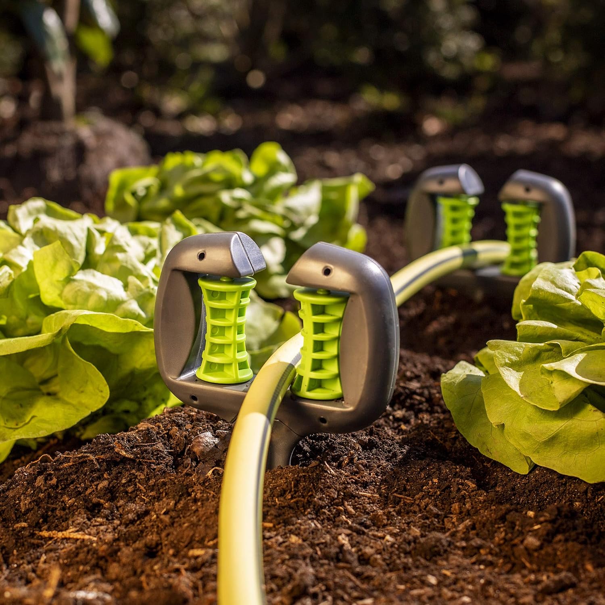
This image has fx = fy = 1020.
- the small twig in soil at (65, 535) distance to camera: 0.474 metres.
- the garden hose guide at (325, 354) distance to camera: 0.481 metres.
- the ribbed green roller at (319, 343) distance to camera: 0.486 metres.
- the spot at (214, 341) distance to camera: 0.499 metres.
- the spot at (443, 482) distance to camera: 0.505 metres.
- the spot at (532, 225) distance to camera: 0.699 metres.
